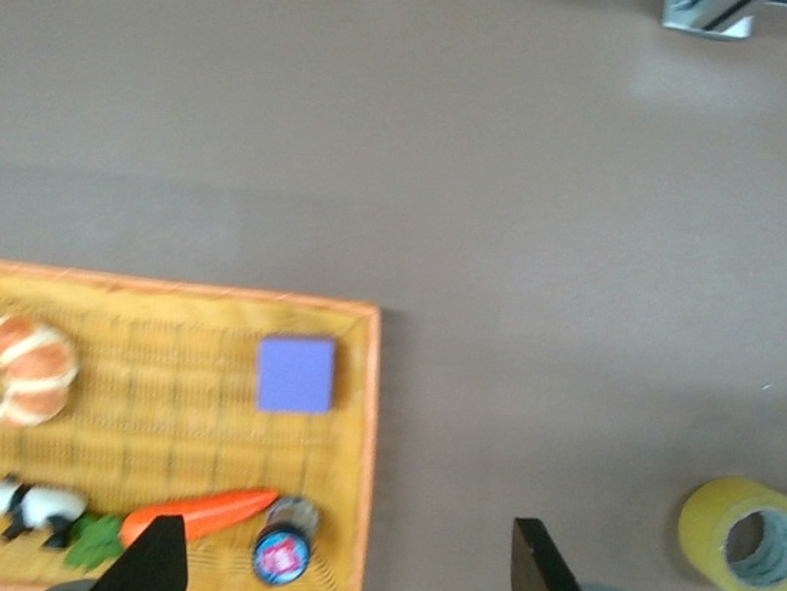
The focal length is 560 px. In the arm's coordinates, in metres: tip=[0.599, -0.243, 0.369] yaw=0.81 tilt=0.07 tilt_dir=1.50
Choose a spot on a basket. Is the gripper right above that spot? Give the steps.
Basket: pixel (160, 421)
Spot straight below the gripper: (353, 395)
Offset right in the picture ≈ -0.185 m
Offset up in the picture ≈ -0.027 m
Picture right, in the arm's axes = (cos(yaw), sin(yaw)) = (cos(0.81), sin(0.81)) = (0.689, 0.724)
Picture up, in the arm's axes = (-sin(yaw), cos(yaw)) = (-0.724, 0.689)
Move = offset right × picture right + offset up × picture up = -0.185 × (0.689, 0.724) + (-0.027) × (-0.724, 0.689) = (-0.108, -0.153) m
Target = tip + move = (0.599, -0.243) + (-0.108, -0.153) = (0.491, -0.396) m
Distance to move = √((-0.108)² + (-0.153)²) = 0.187 m
Lined up (within 0.02 m)? 0.187 ≥ 0.02, so no
